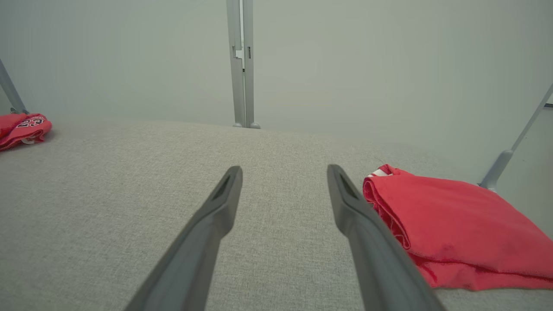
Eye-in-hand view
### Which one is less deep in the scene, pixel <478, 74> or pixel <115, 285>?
pixel <115, 285>

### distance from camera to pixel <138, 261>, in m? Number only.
0.201

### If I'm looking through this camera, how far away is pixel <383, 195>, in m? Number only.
0.235

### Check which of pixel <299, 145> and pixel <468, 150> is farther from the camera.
pixel <468, 150>

